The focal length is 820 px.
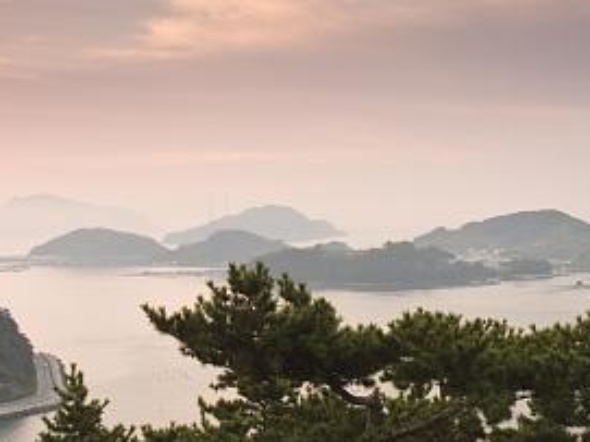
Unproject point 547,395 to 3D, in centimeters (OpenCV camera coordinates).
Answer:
(336, 232, 1062)

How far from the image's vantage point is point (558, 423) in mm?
12758

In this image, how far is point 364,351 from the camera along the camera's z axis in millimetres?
9915

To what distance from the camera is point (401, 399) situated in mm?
11251

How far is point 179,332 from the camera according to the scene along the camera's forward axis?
33.3 ft

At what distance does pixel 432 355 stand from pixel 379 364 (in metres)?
0.70

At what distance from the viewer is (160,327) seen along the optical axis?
10374mm

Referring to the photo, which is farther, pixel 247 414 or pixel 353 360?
pixel 247 414

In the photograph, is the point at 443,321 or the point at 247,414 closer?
the point at 443,321

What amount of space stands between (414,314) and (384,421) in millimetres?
1533

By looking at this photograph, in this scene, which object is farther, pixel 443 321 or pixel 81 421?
pixel 81 421

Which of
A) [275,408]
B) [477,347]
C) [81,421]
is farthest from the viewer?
[81,421]

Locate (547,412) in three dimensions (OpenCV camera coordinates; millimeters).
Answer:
(4019, 3061, 12718)

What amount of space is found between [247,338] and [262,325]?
291mm

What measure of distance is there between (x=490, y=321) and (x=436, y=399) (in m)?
1.38

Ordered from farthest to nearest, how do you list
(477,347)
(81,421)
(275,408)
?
(81,421), (275,408), (477,347)

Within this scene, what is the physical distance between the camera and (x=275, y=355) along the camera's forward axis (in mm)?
10013

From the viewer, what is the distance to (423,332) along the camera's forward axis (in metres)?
9.82

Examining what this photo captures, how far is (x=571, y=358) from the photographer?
10303 millimetres

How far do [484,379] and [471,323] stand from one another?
721 mm

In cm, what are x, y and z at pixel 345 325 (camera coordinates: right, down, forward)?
(64, 132, 1036)

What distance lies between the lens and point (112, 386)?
226 feet

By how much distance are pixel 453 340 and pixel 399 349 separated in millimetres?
676
